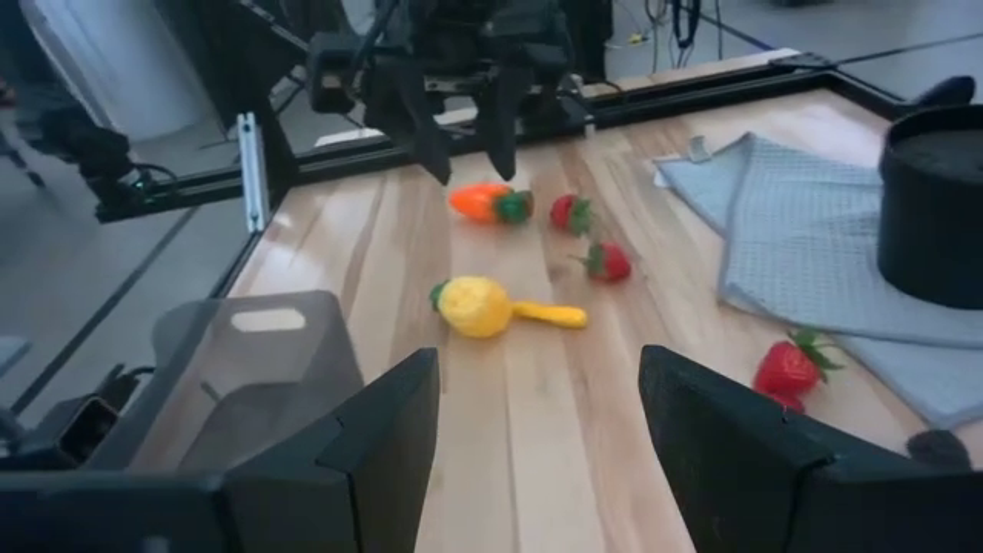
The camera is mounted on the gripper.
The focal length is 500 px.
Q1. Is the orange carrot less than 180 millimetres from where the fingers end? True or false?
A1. false

